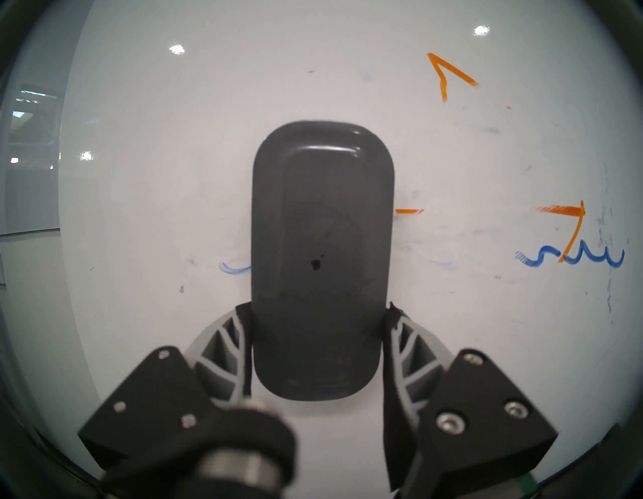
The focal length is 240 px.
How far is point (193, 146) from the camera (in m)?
0.126
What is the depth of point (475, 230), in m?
0.118
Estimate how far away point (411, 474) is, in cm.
4.8
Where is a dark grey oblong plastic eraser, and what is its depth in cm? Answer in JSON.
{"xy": [322, 175], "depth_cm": 9.7}
